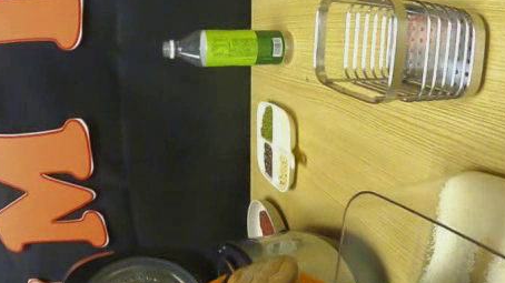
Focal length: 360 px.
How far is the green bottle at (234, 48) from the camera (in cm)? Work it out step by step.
True size ≈ 18.2 cm
Edge pixels: (162, 48), (287, 48)
Size in pixels = 287 - 162 = 125 px
Depth = focal length × true size / size in pixels = 360 × 18.2 / 125 = 52.4 cm
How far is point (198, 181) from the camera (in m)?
0.822
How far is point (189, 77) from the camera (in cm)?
74.5
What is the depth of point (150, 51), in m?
0.702
